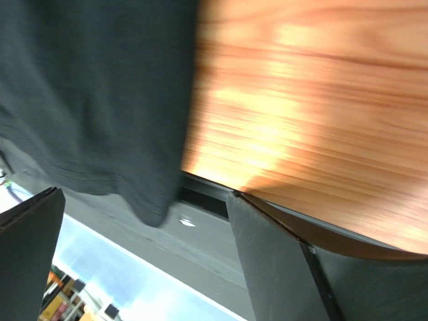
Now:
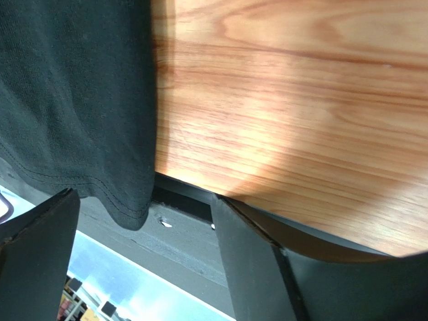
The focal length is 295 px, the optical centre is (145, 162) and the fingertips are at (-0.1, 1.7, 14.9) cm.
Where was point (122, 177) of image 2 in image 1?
[149, 175]
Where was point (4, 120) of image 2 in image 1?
[38, 115]
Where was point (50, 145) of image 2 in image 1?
[81, 141]
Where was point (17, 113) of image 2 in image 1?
[52, 110]
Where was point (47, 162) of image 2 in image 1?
[75, 158]
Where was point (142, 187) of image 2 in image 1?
[169, 184]
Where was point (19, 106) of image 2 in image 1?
[55, 103]
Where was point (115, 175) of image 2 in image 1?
[143, 172]
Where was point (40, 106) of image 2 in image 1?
[76, 103]
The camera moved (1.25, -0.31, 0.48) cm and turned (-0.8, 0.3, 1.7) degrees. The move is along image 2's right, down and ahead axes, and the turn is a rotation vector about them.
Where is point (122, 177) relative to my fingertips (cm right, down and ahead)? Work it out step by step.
Same point in image 1: (149, 175)
Lens distortion: small
With the camera's turn undone = (149, 175) rotated by (0.8, -0.3, -1.7) degrees = (148, 171)
Shift in x = 148 - 122 = 26 px
Pixels from centre = 148 - 145 = 3 px
Depth = (focal length × move right - pixels from centre × move ahead) / shift = (295 × 1.25 - 3 × 0.48) / 26 = (368.75 - 1.44) / 26 = 367.31 / 26 = 14.1 cm
Right of the camera = (x - centre x) × depth / focal length = (122 - 145) × 14.1 / 295 = -1.1 cm
Down from the camera = (y - centre y) × depth / focal length = (177 - 162) × 14.1 / 295 = 0.7 cm
From the fingertips = (right, down, depth) - fingertips = (-1.1, 0.7, 14.1) - (-0.1, 1.7, 14.9) = (-1.0, -1.0, -0.8) cm
Between the fingers? maybe
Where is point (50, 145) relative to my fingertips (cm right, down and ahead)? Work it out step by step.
Same point in image 1: (81, 141)
Lens distortion: small
With the camera's turn undone = (81, 141) rotated by (0.8, -0.3, -1.7) degrees = (79, 139)
Shift in x = 79 - 50 = 29 px
Pixels from centre = 79 - 145 = -66 px
Depth = (focal length × move right - pixels from centre × move ahead) / shift = (295 × 1.25 - (-66) × 0.48) / 29 = (368.75 - (-31.68)) / 29 = 400.43 / 29 = 13.8 cm
Right of the camera = (x - centre x) × depth / focal length = (50 - 145) × 13.8 / 295 = -4.4 cm
Down from the camera = (y - centre y) × depth / focal length = (145 - 162) × 13.8 / 295 = -0.8 cm
From the fingertips = (right, down, depth) - fingertips = (-4.4, -0.8, 13.8) - (-0.1, 1.7, 14.9) = (-4.3, -2.5, -1.1) cm
Between the fingers? no
